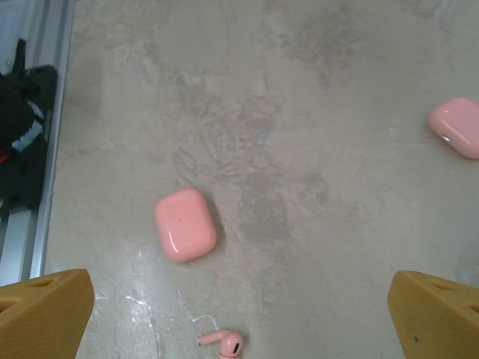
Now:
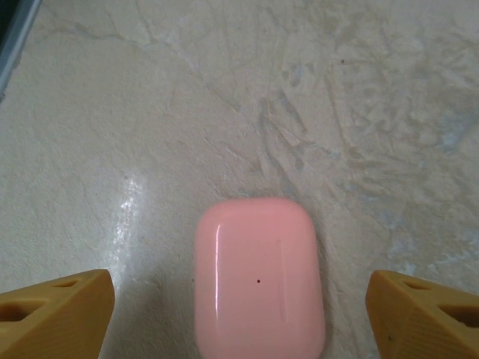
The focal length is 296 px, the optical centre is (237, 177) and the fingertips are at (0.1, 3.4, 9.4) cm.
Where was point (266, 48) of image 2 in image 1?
[169, 131]
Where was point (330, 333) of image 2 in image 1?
[224, 236]
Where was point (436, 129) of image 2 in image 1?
[253, 139]
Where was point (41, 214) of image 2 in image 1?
[86, 236]
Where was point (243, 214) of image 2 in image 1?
[170, 200]
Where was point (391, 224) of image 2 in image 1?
[241, 185]
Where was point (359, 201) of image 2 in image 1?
[225, 181]
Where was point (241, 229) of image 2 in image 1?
[171, 206]
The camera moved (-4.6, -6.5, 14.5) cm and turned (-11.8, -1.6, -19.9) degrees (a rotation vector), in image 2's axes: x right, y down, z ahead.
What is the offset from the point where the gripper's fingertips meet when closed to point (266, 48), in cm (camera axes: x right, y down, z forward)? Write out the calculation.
In image 1: (169, 131)
Lens distortion: small
Without the rotation = (169, 131) rotated by (11.8, 1.6, 19.9) degrees = (205, 46)
Parallax in x = 205 - 266 = -61 px
Pixels from centre = 205 - 237 = -32 px
Depth = (focal length * move right - pixels from centre * move ahead) / parallax = (296 * (-4.6) - (-32) * 14.5) / (-61) = (-1361.6 - (-464)) / (-61) = -897.6 / (-61) = 14.7 cm
Right of the camera = (x - centre x) * depth / focal length = (266 - 237) * 14.7 / 296 = 1.4 cm
Down from the camera = (y - centre y) * depth / focal length = (48 - 177) * 14.7 / 296 = -6.4 cm
Offset = (right, down, depth) - fingertips = (1.4, -6.4, 14.7) - (0.1, 3.4, 9.4) = (1.3, -9.8, 5.3) cm
Between the fingers? no
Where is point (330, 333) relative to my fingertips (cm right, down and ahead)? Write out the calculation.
In image 1: (224, 236)
Lens distortion: small
Without the rotation = (224, 236) rotated by (11.8, 1.6, 19.9) degrees = (224, 169)
Parallax in y = 169 - 333 = -164 px
Pixels from centre = 169 - 177 = -8 px
Depth = (focal length * move down - pixels from centre * move ahead) / parallax = (296 * (-6.5) - (-8) * 14.5) / (-164) = (-1924 - (-116)) / (-164) = -1808 / (-164) = 11.0 cm
Right of the camera = (x - centre x) * depth / focal length = (330 - 237) * 11.0 / 296 = 3.5 cm
Down from the camera = (y - centre y) * depth / focal length = (333 - 177) * 11.0 / 296 = 5.8 cm
Offset = (right, down, depth) - fingertips = (3.5, 5.8, 11.0) - (0.1, 3.4, 9.4) = (3.4, 2.4, 1.6) cm
Between the fingers? no
